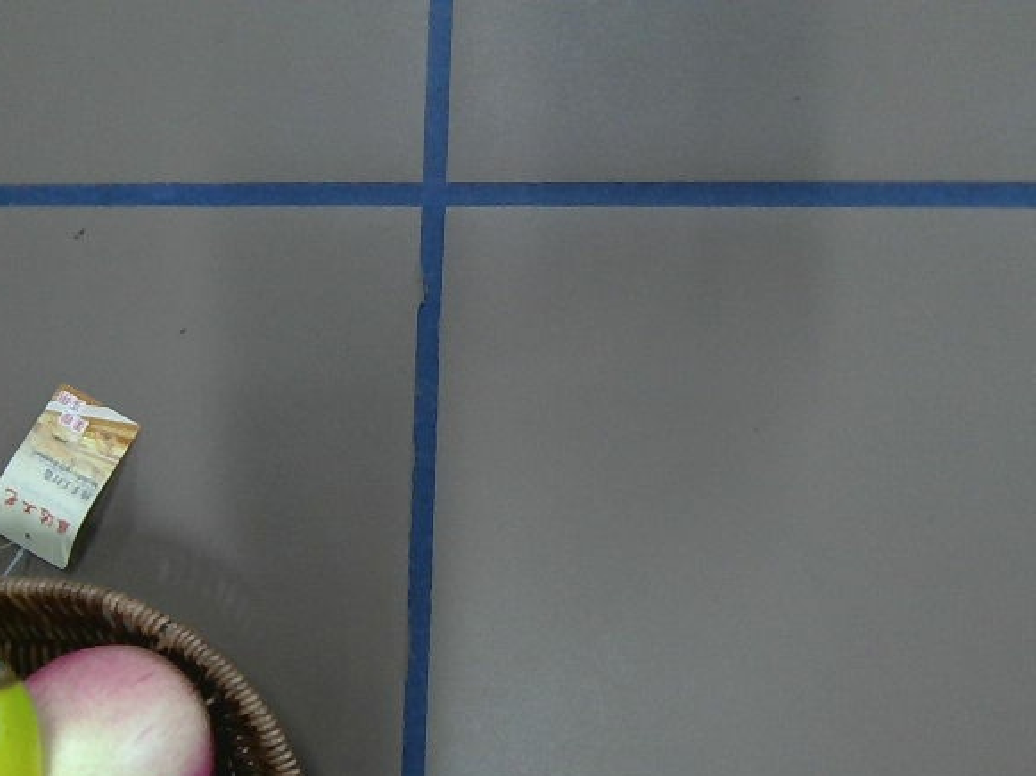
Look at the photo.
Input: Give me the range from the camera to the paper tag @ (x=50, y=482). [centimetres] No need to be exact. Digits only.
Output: 36
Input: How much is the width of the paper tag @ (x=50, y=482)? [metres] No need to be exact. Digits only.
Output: 0.04
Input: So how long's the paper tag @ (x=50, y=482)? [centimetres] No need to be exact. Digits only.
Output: 7
